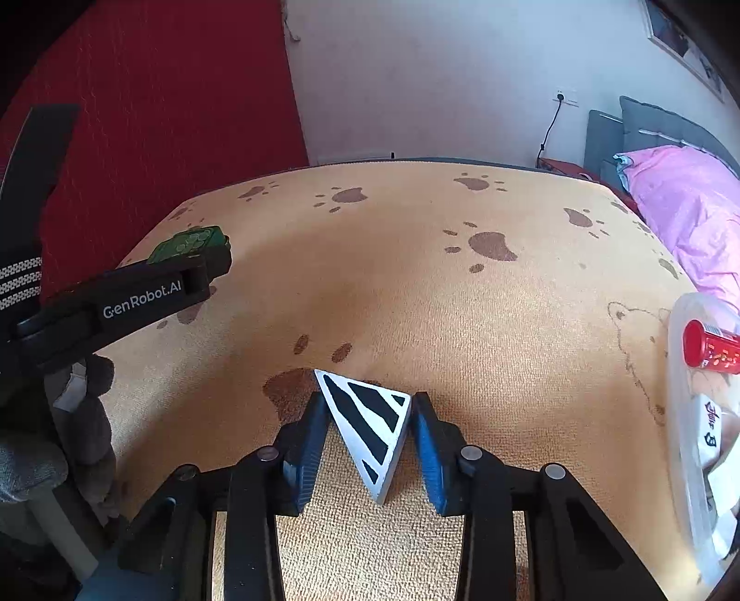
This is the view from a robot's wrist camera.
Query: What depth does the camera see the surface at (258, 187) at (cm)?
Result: 37.1 centimetres
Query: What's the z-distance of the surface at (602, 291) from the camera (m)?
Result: 0.162 metres
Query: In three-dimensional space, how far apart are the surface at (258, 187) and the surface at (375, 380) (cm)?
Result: 37.3 centimetres
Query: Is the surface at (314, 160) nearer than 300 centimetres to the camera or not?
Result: yes
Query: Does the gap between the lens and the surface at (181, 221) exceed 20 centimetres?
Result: yes
